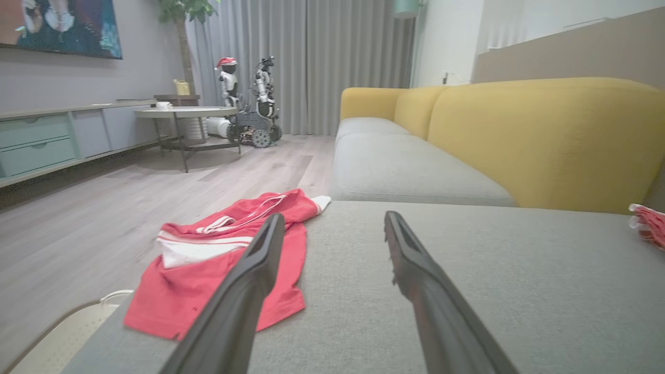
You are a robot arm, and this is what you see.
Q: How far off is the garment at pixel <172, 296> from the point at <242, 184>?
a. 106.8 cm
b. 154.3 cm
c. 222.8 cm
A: b.
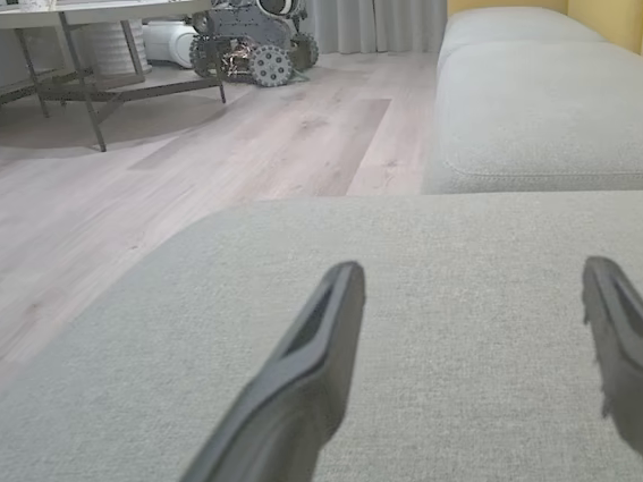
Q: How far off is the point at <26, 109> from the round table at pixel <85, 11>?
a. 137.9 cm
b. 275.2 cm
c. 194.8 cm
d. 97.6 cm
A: d.
